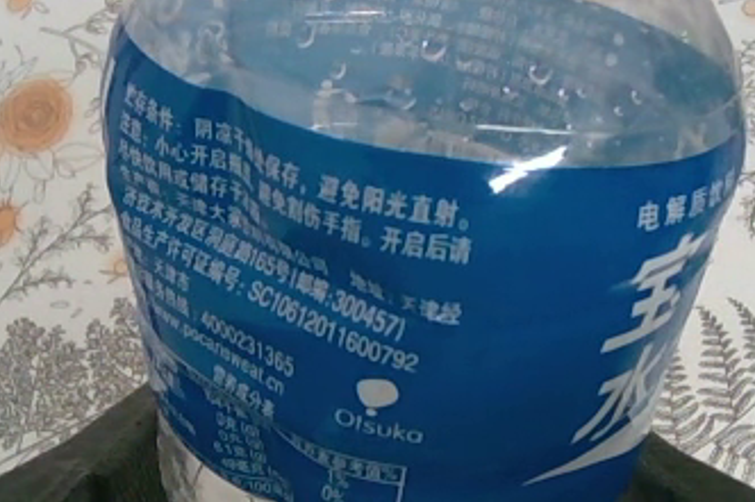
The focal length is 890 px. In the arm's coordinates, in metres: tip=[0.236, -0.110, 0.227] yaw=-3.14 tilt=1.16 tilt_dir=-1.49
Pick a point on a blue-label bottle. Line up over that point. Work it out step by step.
Blue-label bottle: at (426, 300)
Spot straight below the gripper: (376, 393)
Error right in the picture ~ 0.018 m
Error up in the picture ~ -0.004 m
Picture right, in the arm's axes = (cos(yaw), sin(yaw)) = (cos(-3.14), sin(-3.14)) = (-1.000, -0.002)
Picture up, in the arm's axes = (-sin(yaw), cos(yaw)) = (0.002, -1.000)
Move = error right * picture right + error up * picture up = 0.018 * (-1.000, -0.002) + (-0.004) * (0.002, -1.000) = (-0.018, 0.004) m
New position = tip + move = (0.236, -0.110) + (-0.018, 0.004) = (0.218, -0.106) m
Length of the move = sqrt((-0.018)**2 + 0.004**2) = 0.018 m
Lined up before moving (within 0.02 m)? 0.018 < 0.02, so yes
